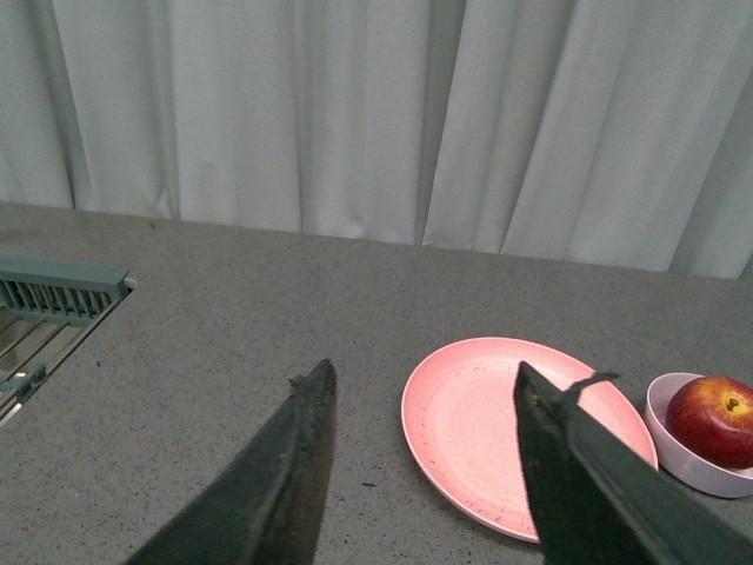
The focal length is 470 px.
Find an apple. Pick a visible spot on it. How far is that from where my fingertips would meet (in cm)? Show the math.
Where the fingertips would meet: pixel (423, 375), depth ≈ 10.2 cm
Apple: pixel (710, 412), depth ≈ 40.1 cm
Forward = object depth − fingertip depth = 40.1 − 10.2 = 29.9 cm
Right of the fingertips ≈ 27.8 cm
Down from the fingertips ≈ 8.7 cm
Distance = √(forward² + right² + down²) = √(29.9² + 27.8² + 8.7²) = 41.7 cm
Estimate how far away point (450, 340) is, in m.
0.56
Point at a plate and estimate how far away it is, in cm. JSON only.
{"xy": [459, 409], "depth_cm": 46.5}
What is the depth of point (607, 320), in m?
0.62
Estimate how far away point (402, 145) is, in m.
0.68
